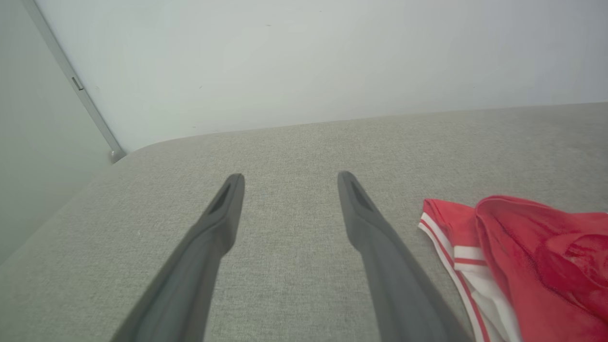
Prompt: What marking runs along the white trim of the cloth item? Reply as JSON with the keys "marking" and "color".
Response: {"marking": "stripe", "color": "red"}

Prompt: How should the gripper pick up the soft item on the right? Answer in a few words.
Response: Gently pinch a raised fold and lift.

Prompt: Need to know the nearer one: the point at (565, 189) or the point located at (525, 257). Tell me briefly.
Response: I'd say the point located at (525, 257).

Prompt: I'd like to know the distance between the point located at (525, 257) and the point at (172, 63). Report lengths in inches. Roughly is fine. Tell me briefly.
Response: I'd say 29 inches.

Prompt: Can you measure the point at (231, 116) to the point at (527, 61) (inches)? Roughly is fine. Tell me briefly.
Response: Roughly 30 inches in a straight line.

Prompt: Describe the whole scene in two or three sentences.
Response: A bunched-up red fabric item with white trim lies on a grey surface, at the right side of the view. Two dark gripper fingers reach in from the bottom, with nothing held between them. A plain pale wall or panel is behind the surface.

